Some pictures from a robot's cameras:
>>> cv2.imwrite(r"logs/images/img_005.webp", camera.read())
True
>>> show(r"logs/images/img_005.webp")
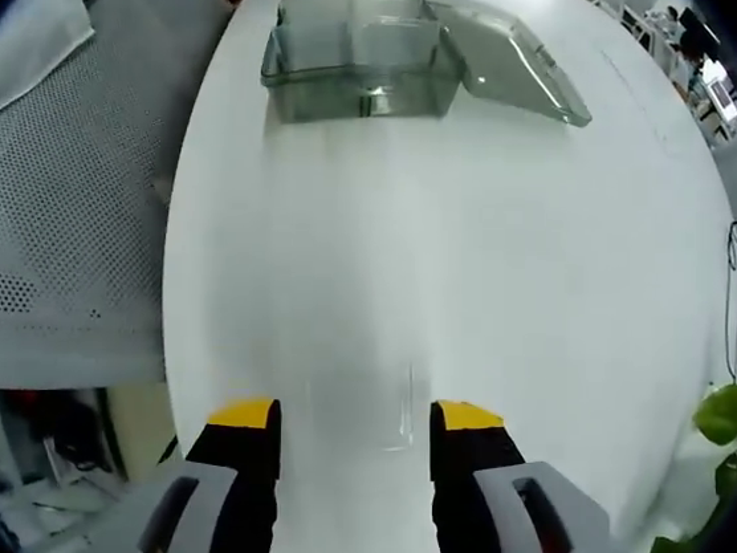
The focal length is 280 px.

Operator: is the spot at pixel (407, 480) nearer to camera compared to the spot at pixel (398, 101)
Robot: yep
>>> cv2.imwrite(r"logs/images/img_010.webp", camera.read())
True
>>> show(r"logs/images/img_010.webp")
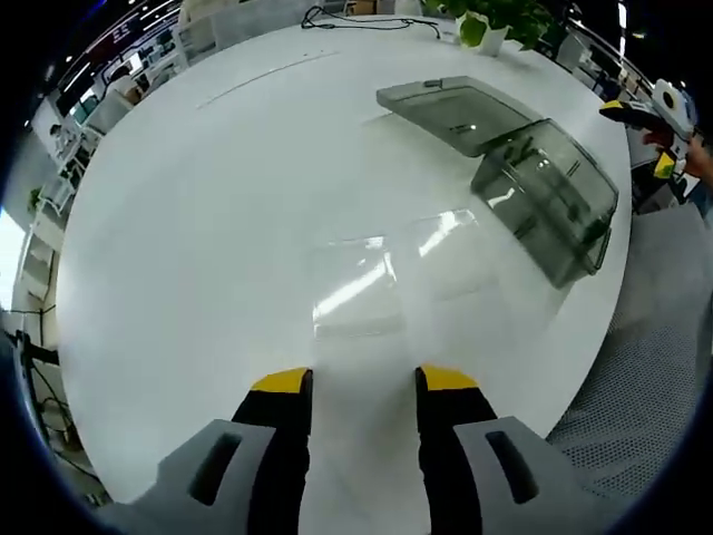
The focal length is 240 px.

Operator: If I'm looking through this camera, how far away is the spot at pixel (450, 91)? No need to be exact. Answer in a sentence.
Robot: The distance from the camera to the spot at pixel (450, 91) is 197 millimeters.
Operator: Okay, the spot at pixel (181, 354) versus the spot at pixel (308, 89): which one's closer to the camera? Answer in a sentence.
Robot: Measured from the camera, the closer of the spot at pixel (181, 354) and the spot at pixel (308, 89) is the spot at pixel (181, 354).
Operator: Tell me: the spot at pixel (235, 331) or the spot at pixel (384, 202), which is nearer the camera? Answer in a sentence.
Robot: In the comparison between the spot at pixel (235, 331) and the spot at pixel (384, 202), the closer to the camera is the spot at pixel (235, 331).
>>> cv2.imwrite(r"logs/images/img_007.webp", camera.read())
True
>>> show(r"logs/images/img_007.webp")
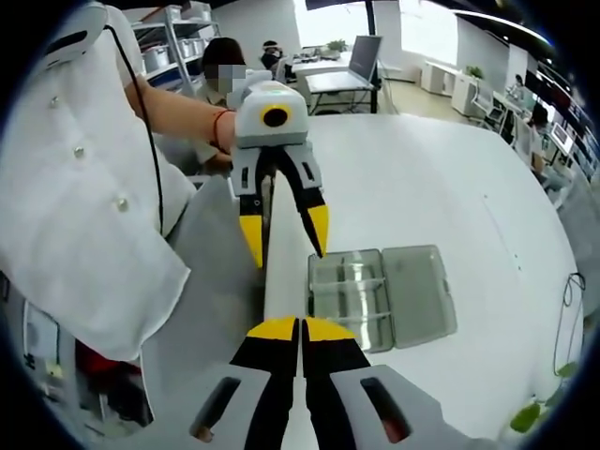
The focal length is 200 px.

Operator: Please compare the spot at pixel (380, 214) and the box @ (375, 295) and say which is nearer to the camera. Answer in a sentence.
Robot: In this photo, of the spot at pixel (380, 214) and the box @ (375, 295), the one closer to the camera is the box @ (375, 295).
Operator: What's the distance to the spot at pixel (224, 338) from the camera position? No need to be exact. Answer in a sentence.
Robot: Looking through the camera, the spot at pixel (224, 338) is about 247 millimeters away.
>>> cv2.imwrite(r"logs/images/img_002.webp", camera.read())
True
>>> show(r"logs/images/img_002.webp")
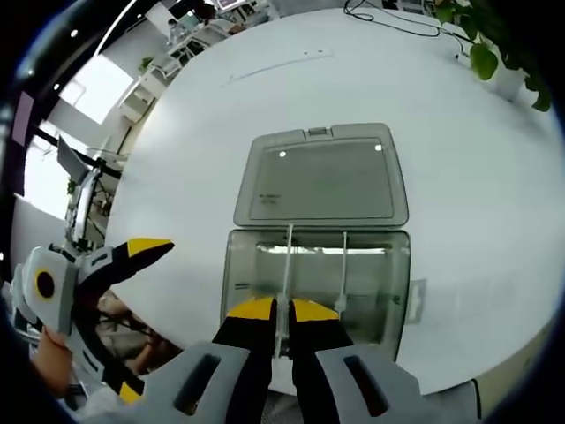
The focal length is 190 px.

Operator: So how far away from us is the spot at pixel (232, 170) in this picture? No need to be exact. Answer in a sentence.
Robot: Looking through the camera, the spot at pixel (232, 170) is about 258 millimeters away.
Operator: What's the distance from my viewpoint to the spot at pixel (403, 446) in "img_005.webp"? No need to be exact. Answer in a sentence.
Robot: The depth at the spot at pixel (403, 446) in "img_005.webp" is 126 millimeters.
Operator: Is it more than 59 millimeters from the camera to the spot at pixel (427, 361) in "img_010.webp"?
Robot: yep
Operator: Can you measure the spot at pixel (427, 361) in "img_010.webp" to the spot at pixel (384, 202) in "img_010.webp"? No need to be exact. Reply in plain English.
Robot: Straight-line distance, the spot at pixel (427, 361) in "img_010.webp" to the spot at pixel (384, 202) in "img_010.webp": 109 millimeters.
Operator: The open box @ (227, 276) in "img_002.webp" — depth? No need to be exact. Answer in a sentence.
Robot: The distance between the lens and the open box @ (227, 276) in "img_002.webp" is 163 millimeters.
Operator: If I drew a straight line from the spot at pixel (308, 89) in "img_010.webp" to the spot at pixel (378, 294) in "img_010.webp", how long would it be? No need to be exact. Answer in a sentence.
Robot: The vector from the spot at pixel (308, 89) in "img_010.webp" to the spot at pixel (378, 294) in "img_010.webp" has a length of 275 millimeters.
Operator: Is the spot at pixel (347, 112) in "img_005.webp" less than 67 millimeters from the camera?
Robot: nope
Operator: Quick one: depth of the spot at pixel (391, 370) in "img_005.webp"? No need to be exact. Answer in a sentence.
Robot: Along the camera's viewing axis, the spot at pixel (391, 370) in "img_005.webp" is 133 millimeters out.
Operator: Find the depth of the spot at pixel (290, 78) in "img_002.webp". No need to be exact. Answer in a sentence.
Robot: The spot at pixel (290, 78) in "img_002.webp" has a depth from the camera of 284 millimeters.
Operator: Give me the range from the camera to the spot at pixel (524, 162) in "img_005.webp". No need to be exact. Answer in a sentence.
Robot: Measured from the camera, the spot at pixel (524, 162) in "img_005.webp" is 159 millimeters away.
